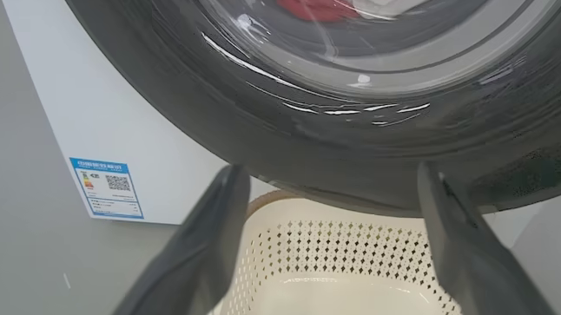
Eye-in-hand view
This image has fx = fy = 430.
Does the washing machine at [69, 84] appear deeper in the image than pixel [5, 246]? No
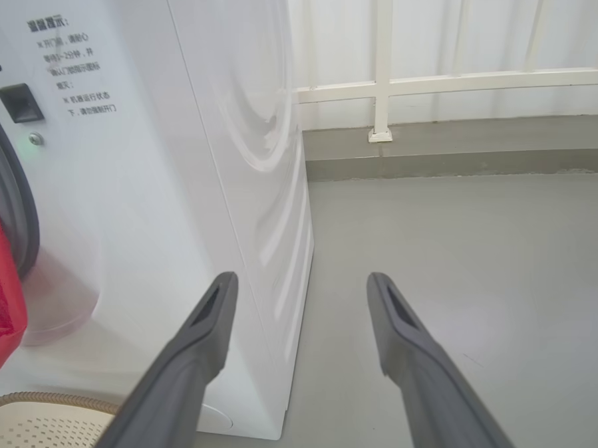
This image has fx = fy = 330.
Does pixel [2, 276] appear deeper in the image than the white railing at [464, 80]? No
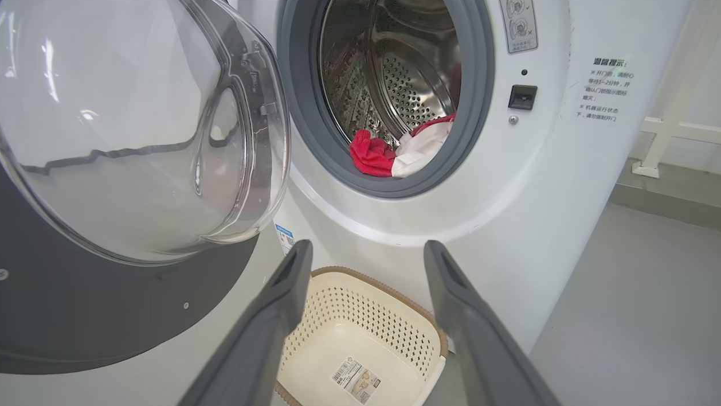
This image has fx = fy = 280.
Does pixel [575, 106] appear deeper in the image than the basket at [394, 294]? No
